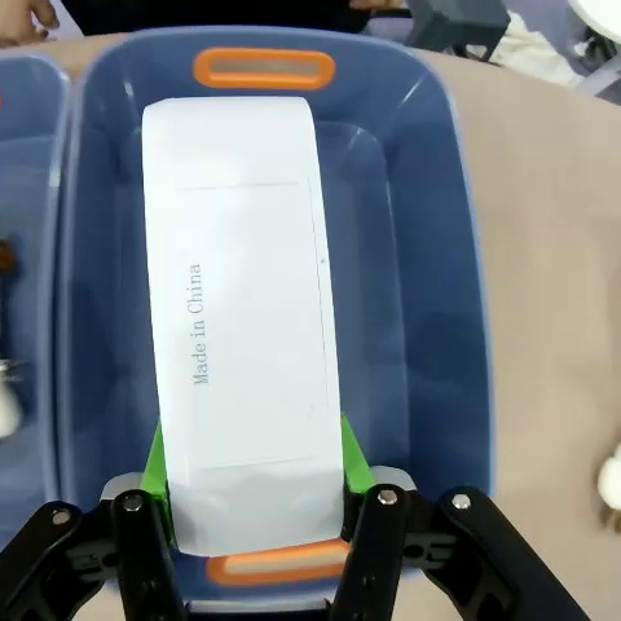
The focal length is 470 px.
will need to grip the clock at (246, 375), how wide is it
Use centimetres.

4.7

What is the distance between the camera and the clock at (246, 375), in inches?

4.7

